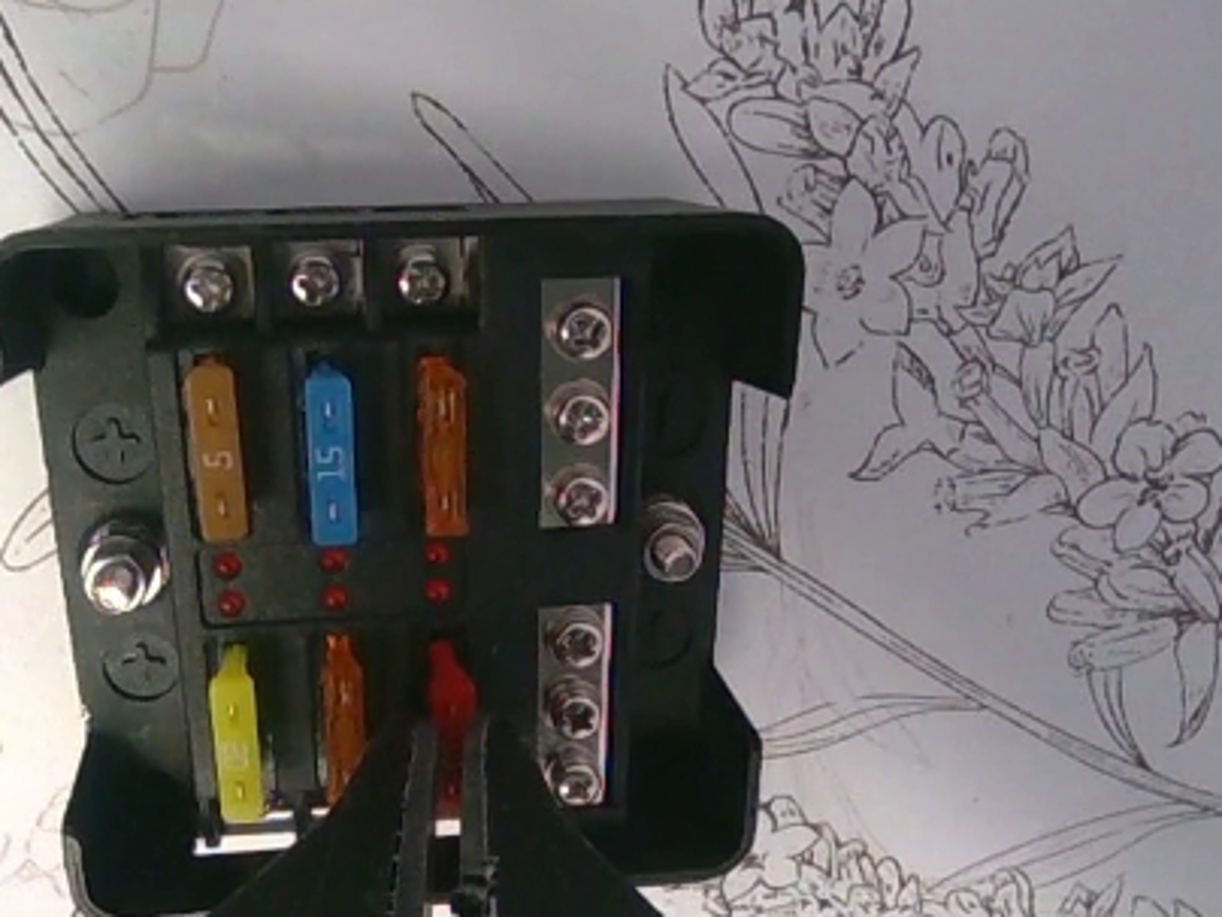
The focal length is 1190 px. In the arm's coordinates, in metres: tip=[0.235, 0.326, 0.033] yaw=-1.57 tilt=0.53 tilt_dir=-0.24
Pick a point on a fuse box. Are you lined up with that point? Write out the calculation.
Fuse box: at (385, 461)
Spot straight below the gripper: (395, 650)
Offset right in the picture ≈ -0.002 m
Offset up in the picture ≈ 0.036 m
Picture right, in the arm's axes = (cos(yaw), sin(yaw)) = (cos(-1.57), sin(-1.57)) = (0.001, -1.000)
Picture up, in the arm's axes = (-sin(yaw), cos(yaw)) = (1.000, 0.001)
Move = offset right * picture right + offset up * picture up = -0.002 * (0.001, -1.000) + 0.036 * (1.000, 0.001) = (0.036, 0.002) m
New position = tip + move = (0.235, 0.326) + (0.036, 0.002) = (0.271, 0.328) m
Distance to move = sqrt(0.036^2 + 0.002^2) = 0.036 m
Lined up (within 0.02 m)? 0.036 >= 0.02, so no
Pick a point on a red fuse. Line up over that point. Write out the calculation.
Red fuse: at (455, 694)
Spot straight below the gripper: (395, 650)
Offset right in the picture ≈ 0.005 m
Offset up in the picture ≈ 0.007 m, ignoring height (the point only appears below the landing spot because of the viewpoint)
Picture right, in the arm's axes = (cos(yaw), sin(yaw)) = (cos(-1.57), sin(-1.57)) = (0.001, -1.000)
Picture up, in the arm's axes = (-sin(yaw), cos(yaw)) = (1.000, 0.001)
Move = offset right * picture right + offset up * picture up = 0.005 * (0.001, -1.000) + 0.007 * (1.000, 0.001) = (0.007, -0.005) m
New position = tip + move = (0.235, 0.326) + (0.007, -0.005) = (0.242, 0.321) m
Distance to move = sqrt(0.007^2 + (-0.005)^2) = 0.009 m
Lined up before the move (within 0.02 m)? 0.009 < 0.02, so yes
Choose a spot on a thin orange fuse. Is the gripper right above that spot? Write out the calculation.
Thin orange fuse: at (440, 385)
Spot straight below the gripper: (395, 650)
Offset right in the picture ≈ 0.004 m
Offset up in the picture ≈ 0.045 m
Picture right, in the arm's axes = (cos(yaw), sin(yaw)) = (cos(-1.57), sin(-1.57)) = (0.001, -1.000)
Picture up, in the arm's axes = (-sin(yaw), cos(yaw)) = (1.000, 0.001)
Move = offset right * picture right + offset up * picture up = 0.004 * (0.001, -1.000) + 0.045 * (1.000, 0.001) = (0.045, -0.004) m
New position = tip + move = (0.235, 0.326) + (0.045, -0.004) = (0.280, 0.322) m
Distance to move = sqrt(0.045^2 + (-0.004)^2) = 0.045 m
Lined up (within 0.02 m)? 0.045 >= 0.02, so no
